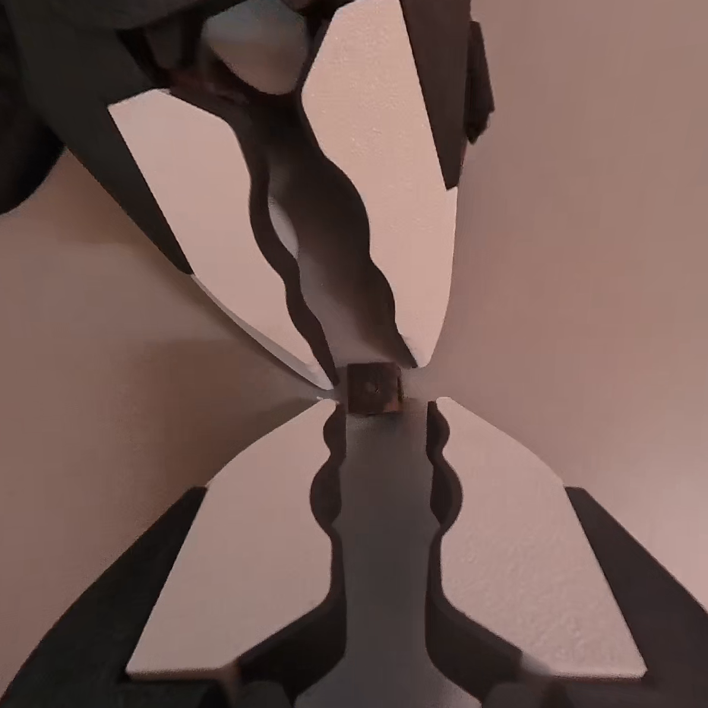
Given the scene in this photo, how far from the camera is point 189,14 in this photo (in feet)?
0.388

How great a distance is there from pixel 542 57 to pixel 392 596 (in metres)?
0.193

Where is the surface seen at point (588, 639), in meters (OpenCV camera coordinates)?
(0.033, 0.040, 0.058)

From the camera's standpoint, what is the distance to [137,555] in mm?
77

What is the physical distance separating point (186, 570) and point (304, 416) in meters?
0.050

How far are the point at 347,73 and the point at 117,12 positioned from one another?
0.047 metres

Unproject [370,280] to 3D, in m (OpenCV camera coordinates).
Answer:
(0.007, -0.024, 0.179)

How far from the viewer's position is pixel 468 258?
172mm

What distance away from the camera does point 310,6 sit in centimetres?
11.5

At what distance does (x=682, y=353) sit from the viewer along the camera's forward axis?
0.484 ft

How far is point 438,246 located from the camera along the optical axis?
5.20 inches

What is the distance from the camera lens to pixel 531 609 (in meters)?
0.063

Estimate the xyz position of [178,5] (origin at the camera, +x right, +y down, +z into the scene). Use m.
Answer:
(-0.034, -0.067, 0.112)

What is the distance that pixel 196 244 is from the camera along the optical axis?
0.139 meters

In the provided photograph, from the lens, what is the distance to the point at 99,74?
12.3 cm

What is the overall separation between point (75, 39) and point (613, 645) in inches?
6.09
